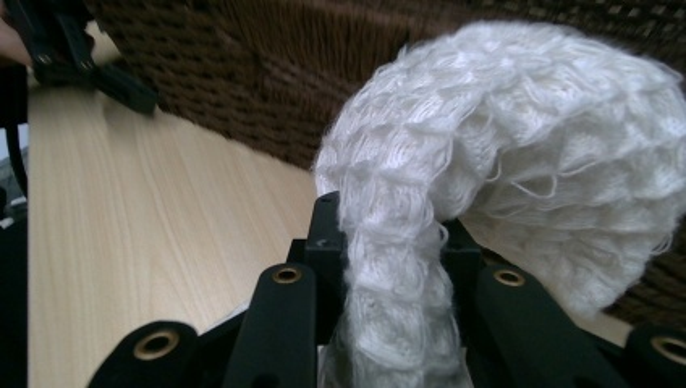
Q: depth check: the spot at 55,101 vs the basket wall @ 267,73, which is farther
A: the spot at 55,101
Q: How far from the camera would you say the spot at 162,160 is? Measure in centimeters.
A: 25.5 centimeters
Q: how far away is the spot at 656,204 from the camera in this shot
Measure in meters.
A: 0.081 meters
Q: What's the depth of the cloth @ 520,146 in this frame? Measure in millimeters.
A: 74 millimeters
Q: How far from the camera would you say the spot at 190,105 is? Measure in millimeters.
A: 256 millimeters
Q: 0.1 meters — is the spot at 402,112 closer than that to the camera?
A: yep
